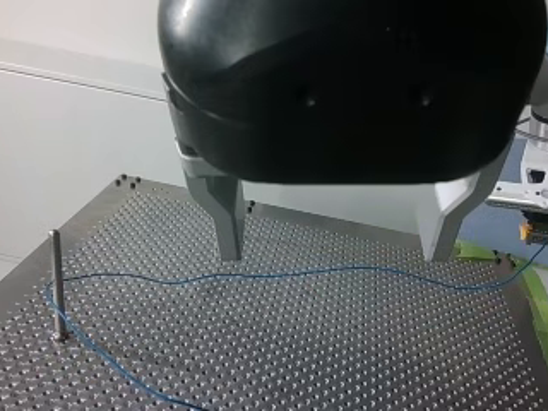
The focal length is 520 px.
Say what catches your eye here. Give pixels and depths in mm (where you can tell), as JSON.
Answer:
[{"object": "perforated table", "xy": [338, 358], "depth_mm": 699}, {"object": "blue cable", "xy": [312, 273]}, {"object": "upright post", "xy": [57, 283], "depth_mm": 626}]

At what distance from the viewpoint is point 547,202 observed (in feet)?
2.21

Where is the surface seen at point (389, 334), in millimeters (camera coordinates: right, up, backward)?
(171, -191, -758)

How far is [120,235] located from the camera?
895mm

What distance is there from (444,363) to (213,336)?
1.071 ft

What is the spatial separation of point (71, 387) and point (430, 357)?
0.47 metres

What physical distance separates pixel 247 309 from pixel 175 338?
0.12 metres

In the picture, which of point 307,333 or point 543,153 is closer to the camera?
point 543,153

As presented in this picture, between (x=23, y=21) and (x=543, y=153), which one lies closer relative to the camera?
(x=543, y=153)

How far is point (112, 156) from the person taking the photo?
1604 mm

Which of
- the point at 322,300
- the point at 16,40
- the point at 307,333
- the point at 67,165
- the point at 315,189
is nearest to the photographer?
the point at 307,333

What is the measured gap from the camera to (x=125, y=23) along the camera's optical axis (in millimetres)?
1687

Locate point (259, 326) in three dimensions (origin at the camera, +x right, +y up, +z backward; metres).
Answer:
(-0.021, -0.172, -0.737)

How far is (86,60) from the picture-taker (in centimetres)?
169.3

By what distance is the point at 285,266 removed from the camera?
88.3cm

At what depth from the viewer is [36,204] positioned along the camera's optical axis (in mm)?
1729

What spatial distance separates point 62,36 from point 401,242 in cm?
133.5

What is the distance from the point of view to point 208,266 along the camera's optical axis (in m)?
0.85
